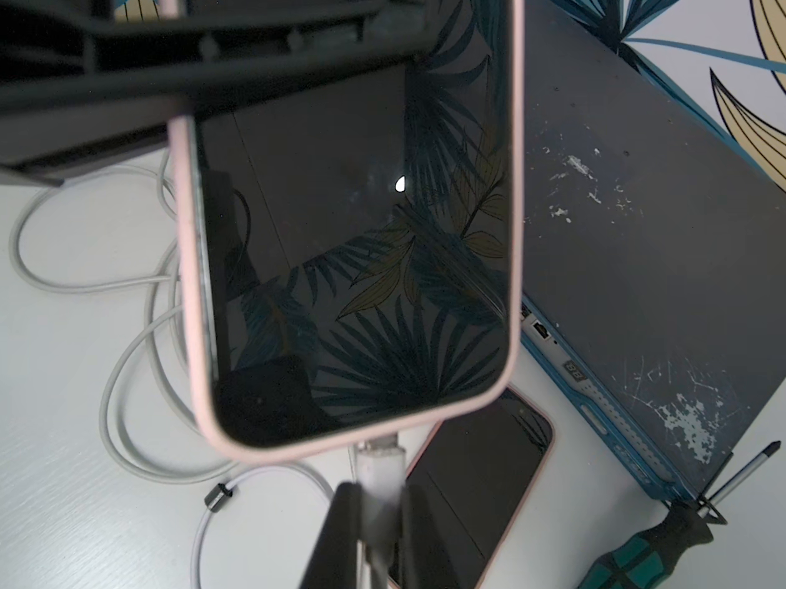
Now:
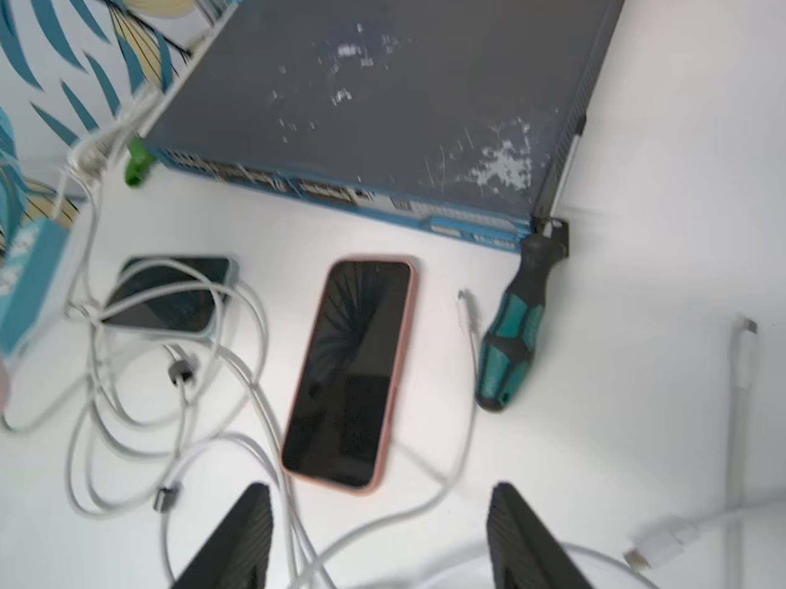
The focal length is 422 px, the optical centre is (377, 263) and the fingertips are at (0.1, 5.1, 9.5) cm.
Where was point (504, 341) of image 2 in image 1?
[630, 586]
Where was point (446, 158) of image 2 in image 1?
[643, 373]
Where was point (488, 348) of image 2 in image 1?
[613, 579]
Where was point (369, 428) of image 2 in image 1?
[464, 573]
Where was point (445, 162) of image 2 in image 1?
[641, 376]
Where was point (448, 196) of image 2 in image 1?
[634, 412]
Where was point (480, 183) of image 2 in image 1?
[667, 425]
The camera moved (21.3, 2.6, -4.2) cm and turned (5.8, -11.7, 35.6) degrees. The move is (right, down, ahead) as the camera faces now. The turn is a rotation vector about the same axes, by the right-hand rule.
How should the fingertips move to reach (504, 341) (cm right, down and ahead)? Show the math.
Match in image 1: (630, 586)
Lens distortion: small
Without the rotation = (630, 586) rotated by (-5.8, 11.7, -35.6) degrees = (1004, 430)
Disparity in x = 1004 − 504 = 500 px
Pixels from centre = 1004 − 377 = 627 px
Depth = (focal length × move right − pixels from centre × move ahead) / disparity = (422 × 21.3 − 627 × (-4.2)) / 500 = (8988.6 − (-2633.4)) / 500 = 11622 / 500 = 23.2 cm
Right of the camera ≈ 7.0 cm
Down from the camera ≈ 4.0 cm
Offset = (right, down, depth) − fingertips = (7.0, 4.0, 23.2) − (0.1, 5.1, 9.5) = (6.9, -1.1, 13.7) cm
Between the fingers? no
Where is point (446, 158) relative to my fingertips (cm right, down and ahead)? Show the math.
Match in image 1: (643, 373)
Lens distortion: small
Without the rotation = (643, 373) rotated by (-5.8, 11.7, -35.6) degrees = (816, 199)
Disparity in x = 816 − 446 = 370 px
Pixels from centre = 816 − 377 = 439 px
Depth = (focal length × move right − pixels from centre × move ahead) / disparity = (422 × 21.3 − 439 × (-4.2)) / 370 = (8988.6 − (-1843.8)) / 370 = 10832.4 / 370 = 29.3 cm
Right of the camera ≈ 4.8 cm
Down from the camera ≈ -6.8 cm
Offset = (right, down, depth) − fingertips = (4.8, -6.8, 29.3) − (0.1, 5.1, 9.5) = (4.7, -11.9, 19.8) cm
Between the fingers? no
